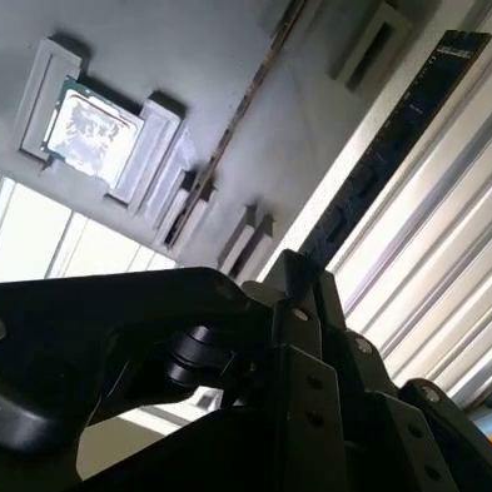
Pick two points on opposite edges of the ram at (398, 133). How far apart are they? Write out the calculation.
Real size ≈ 7.7 cm
Opposite edges: (312, 258), (470, 32)
Apparent size = √((470 - 312)² + (258 - 32)²) = 276 px
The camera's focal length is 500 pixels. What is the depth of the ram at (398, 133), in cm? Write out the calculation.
Depth = focal length · real size / apparent size = 500 · 7.7 / 276 = 13.9 cm
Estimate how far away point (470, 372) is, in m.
0.33
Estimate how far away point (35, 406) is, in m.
0.07
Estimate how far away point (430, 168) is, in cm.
25.7
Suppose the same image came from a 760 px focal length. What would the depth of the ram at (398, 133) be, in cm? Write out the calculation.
Depth = focal length · real size / apparent size = 760 · 7.7 / 276 = 21.2 cm
